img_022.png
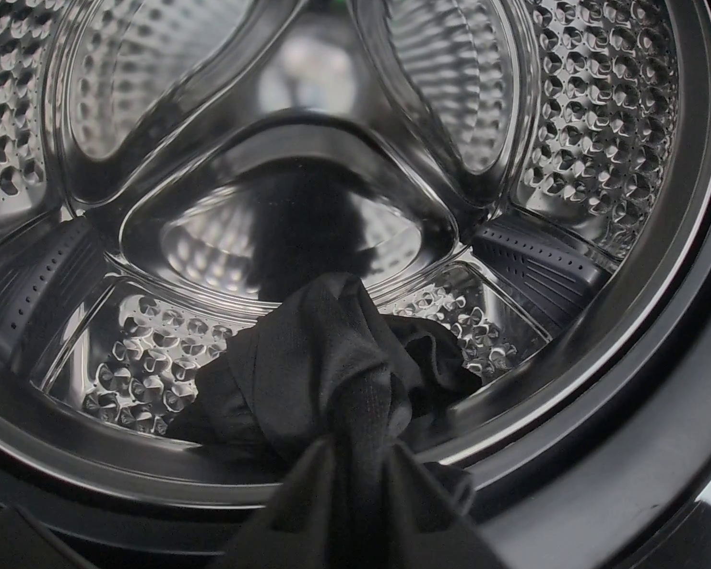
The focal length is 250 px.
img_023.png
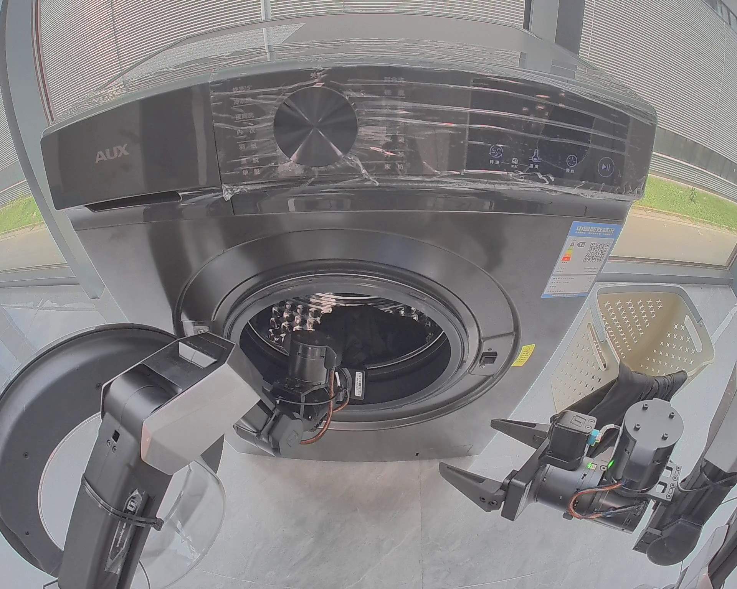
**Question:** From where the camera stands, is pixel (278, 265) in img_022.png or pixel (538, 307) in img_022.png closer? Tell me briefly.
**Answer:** Pixel (538, 307) in img_022.png is closer.

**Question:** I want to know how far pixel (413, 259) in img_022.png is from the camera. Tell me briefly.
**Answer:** The camera is 31.7 cm from pixel (413, 259) in img_022.png.

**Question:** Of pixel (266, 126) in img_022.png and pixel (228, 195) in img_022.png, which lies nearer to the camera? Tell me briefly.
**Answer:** Pixel (266, 126) in img_022.png sits closer.

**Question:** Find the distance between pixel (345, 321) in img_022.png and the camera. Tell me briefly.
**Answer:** 10.0 cm or so.

